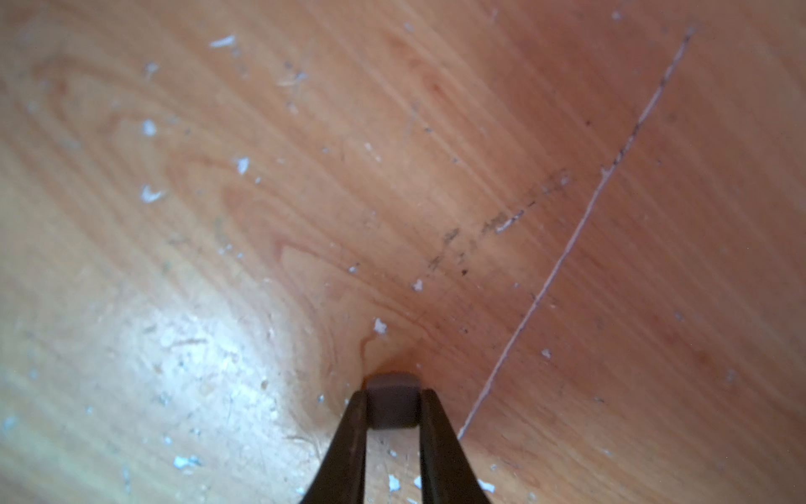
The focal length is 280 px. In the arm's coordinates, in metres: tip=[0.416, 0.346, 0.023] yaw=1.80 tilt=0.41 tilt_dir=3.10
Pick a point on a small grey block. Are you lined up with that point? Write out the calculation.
Small grey block: pixel (393, 403)
Going straight down, the gripper lands at: (396, 407)
Error right in the picture ≈ -0.001 m
Error up in the picture ≈ 0.001 m
Picture right, in the arm's axes = (cos(yaw), sin(yaw)) = (cos(1.80), sin(1.80)) = (-0.227, 0.974)
Picture up, in the arm's axes = (-sin(yaw), cos(yaw)) = (-0.974, -0.227)
Move = error right × picture right + error up × picture up = -0.001 × (-0.227, 0.974) + 0.001 × (-0.974, -0.227) = (-0.001, -0.001) m
Goal = tip + move = (0.416, 0.346) + (-0.001, -0.001) = (0.415, 0.345) m
Distance to move = √((-0.001)² + (-0.001)²) = 0.001 m
Lined up (within 0.02 m)? 0.001 < 0.02, so yes
